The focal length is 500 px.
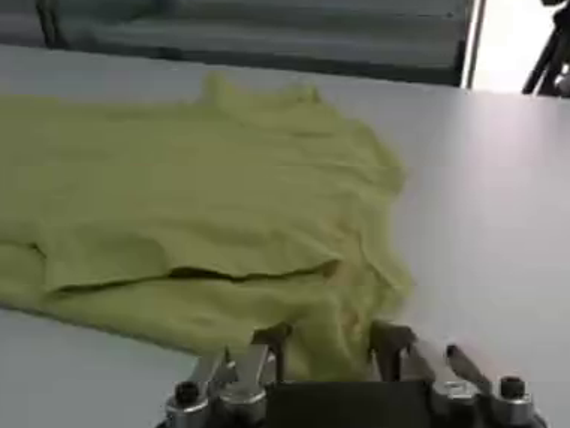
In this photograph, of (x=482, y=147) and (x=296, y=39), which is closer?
(x=482, y=147)

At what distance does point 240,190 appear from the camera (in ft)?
1.187

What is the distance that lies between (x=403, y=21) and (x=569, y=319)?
3.785 ft

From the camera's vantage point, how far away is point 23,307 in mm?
265

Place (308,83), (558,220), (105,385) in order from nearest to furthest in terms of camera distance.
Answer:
(105,385), (558,220), (308,83)

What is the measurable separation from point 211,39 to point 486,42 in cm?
71.6

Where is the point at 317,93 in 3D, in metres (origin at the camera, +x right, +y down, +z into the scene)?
(0.036, -0.127, 0.531)

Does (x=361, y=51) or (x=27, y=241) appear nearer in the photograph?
(x=27, y=241)

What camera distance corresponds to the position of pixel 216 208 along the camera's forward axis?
0.332 metres

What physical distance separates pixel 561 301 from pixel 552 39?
3.575 ft

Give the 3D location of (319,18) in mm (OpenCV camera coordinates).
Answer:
(92, -505, 1303)

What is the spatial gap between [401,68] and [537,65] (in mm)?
339

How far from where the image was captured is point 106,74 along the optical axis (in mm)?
661

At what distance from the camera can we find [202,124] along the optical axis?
0.485m

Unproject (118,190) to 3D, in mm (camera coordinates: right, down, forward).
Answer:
(-120, -16, 370)

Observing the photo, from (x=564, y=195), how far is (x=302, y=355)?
24.9 centimetres

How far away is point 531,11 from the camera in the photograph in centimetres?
122.9

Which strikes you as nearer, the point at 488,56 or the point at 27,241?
the point at 27,241

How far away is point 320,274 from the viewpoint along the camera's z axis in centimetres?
27.4

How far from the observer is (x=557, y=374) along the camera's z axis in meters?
0.208

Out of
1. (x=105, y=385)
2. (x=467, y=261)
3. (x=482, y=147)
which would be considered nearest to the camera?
(x=105, y=385)

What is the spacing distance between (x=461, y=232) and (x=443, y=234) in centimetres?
1.2

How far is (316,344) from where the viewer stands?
8.67 inches
